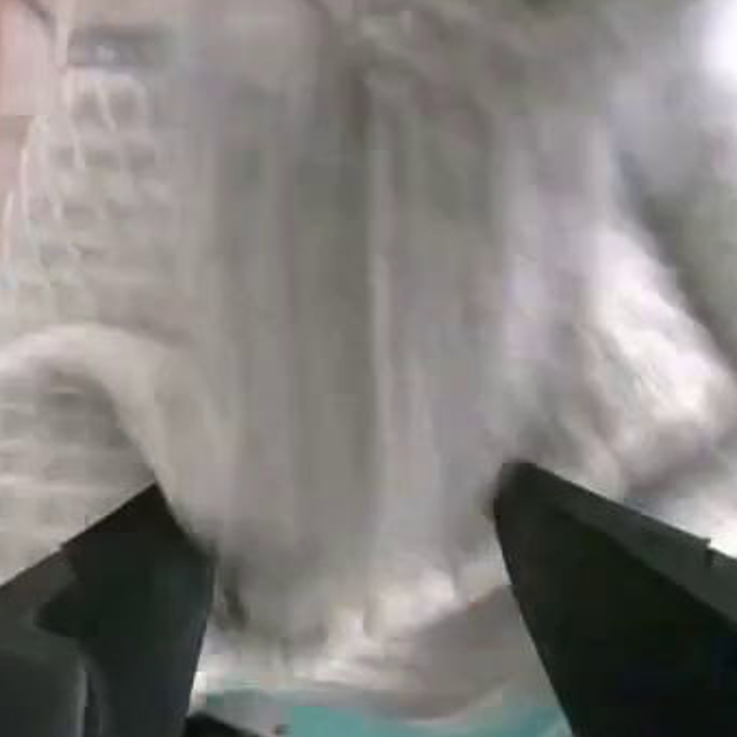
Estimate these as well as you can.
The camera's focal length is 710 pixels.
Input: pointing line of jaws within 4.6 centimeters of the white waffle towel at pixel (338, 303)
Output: yes
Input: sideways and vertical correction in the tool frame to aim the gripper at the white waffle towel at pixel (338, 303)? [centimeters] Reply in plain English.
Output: The alignment correction needed for the white waffle towel at pixel (338, 303) in the tool frame is 0.6 centimeters to the left and 2.8 centimeters up.
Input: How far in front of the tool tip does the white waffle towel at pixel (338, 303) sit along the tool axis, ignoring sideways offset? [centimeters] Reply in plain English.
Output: In the pointing direction, the distance still to close between the jaws and the white waffle towel at pixel (338, 303) is 0.6 centimeters.
